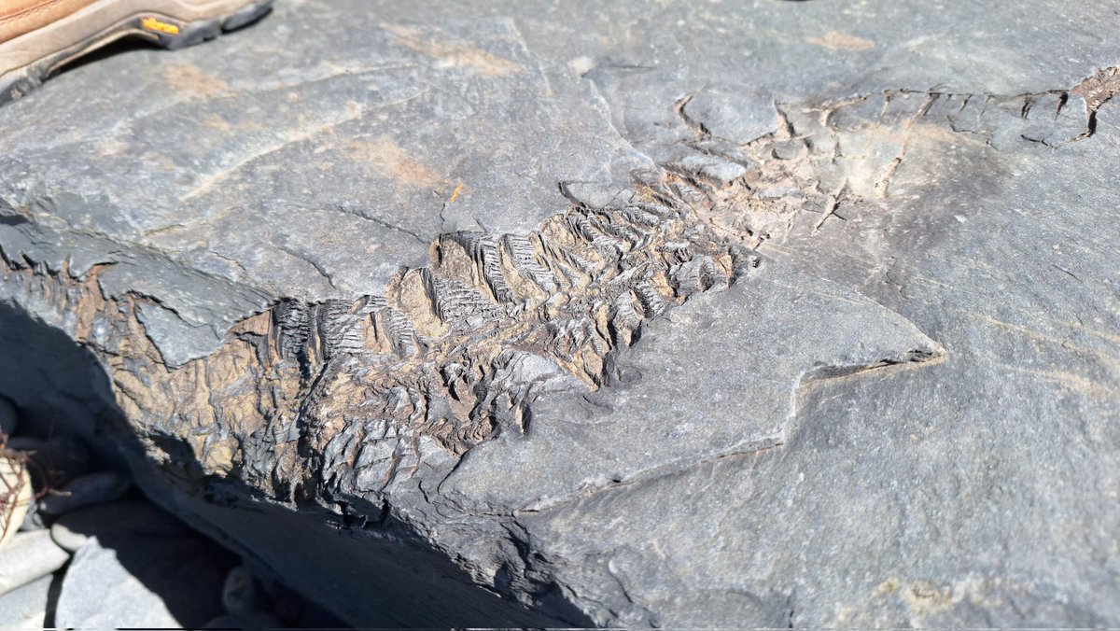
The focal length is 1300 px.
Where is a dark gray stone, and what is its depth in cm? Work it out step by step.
Location: (84, 492)
Edge pixels: (39, 508), (127, 479)
Size in pixels = √((127 − 39)² + (508 − 479)²) = 93 px
Actual size ≈ 4.6 cm
Depth = focal length × actual size ÷ size in pixels = 1300 × 4.6 ÷ 93 = 64.3 cm
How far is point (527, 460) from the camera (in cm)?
47.4
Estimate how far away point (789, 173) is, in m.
0.567
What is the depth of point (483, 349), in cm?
50.9
